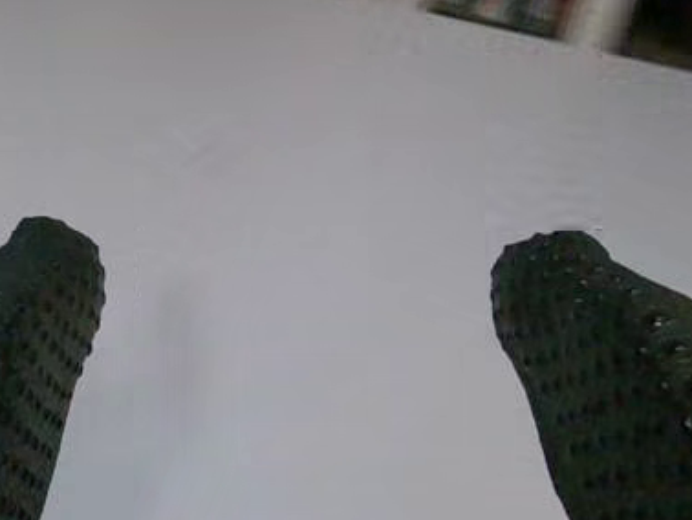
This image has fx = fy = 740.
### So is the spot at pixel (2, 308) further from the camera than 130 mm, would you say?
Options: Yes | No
No

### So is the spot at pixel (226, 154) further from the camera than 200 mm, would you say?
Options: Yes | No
Yes

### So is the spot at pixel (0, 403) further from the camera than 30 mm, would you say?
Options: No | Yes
Yes

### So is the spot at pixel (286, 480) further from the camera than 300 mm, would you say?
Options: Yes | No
No

